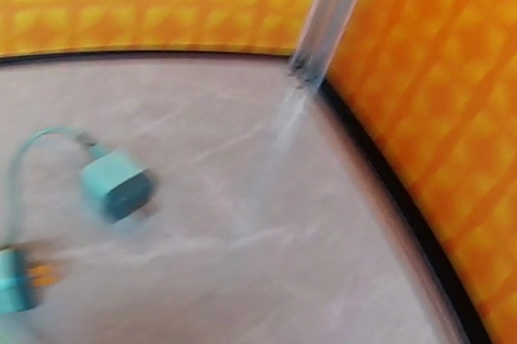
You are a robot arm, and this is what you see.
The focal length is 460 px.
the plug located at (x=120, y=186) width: 5.0 cm
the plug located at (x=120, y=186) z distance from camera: 31.7 cm
